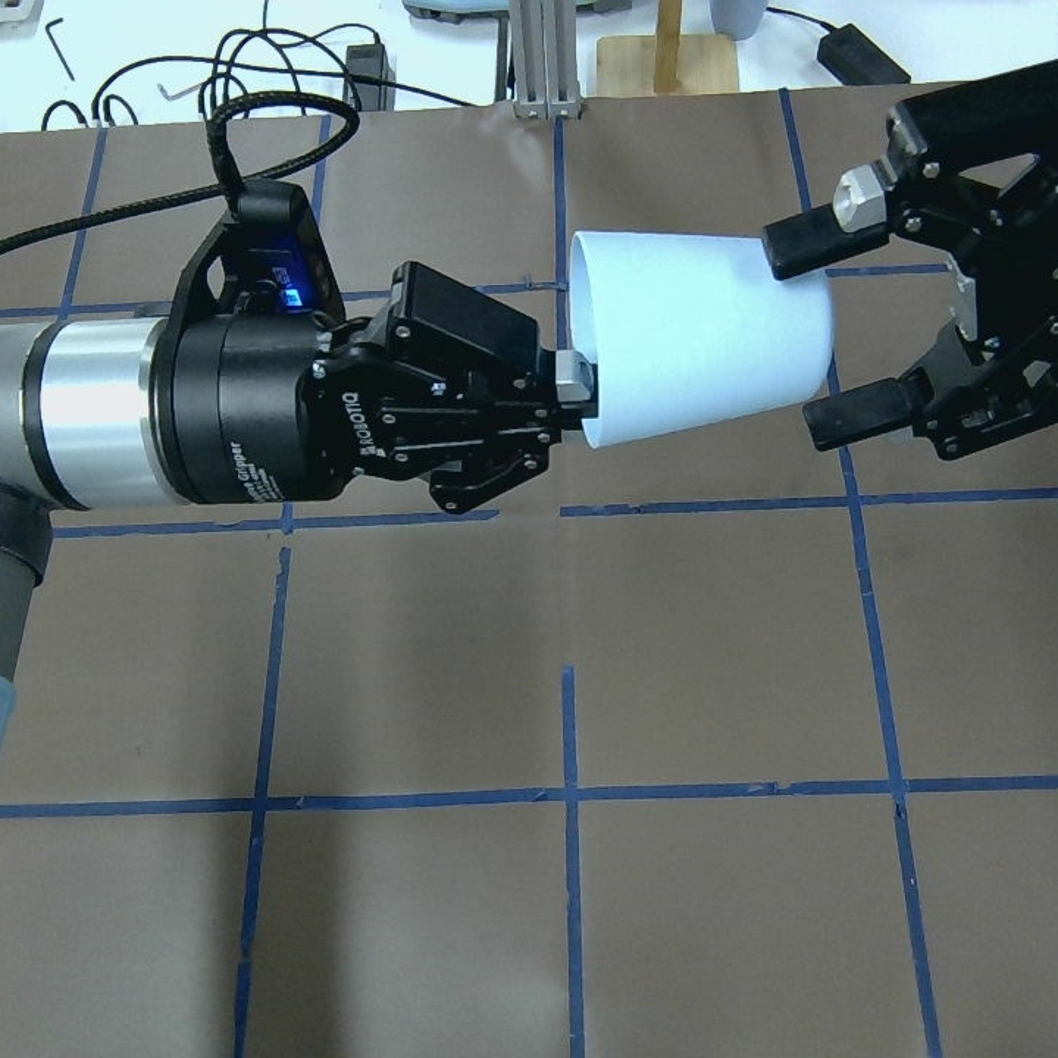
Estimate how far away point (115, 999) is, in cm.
74.1
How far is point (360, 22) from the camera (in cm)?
125.1
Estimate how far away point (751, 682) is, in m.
0.807
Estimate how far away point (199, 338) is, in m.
0.381
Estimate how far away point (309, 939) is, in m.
0.748
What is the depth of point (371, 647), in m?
0.842
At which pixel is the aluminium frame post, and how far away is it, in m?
(545, 33), 0.970 m
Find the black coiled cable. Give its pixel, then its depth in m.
(246, 50), 1.229 m
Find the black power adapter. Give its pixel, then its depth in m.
(854, 59), 1.154 m
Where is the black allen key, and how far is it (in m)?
(53, 41), 1.279 m
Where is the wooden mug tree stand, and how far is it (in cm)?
(670, 60), 116.1 cm
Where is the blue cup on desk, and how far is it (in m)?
(735, 19), 1.181 m
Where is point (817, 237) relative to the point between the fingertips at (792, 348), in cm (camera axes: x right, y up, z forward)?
-0.3, 2.8, -4.7
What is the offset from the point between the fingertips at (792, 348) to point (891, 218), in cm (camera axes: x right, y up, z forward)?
1.8, 3.2, -5.3
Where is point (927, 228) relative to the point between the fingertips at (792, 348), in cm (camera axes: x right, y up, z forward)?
3.0, 2.9, -5.3
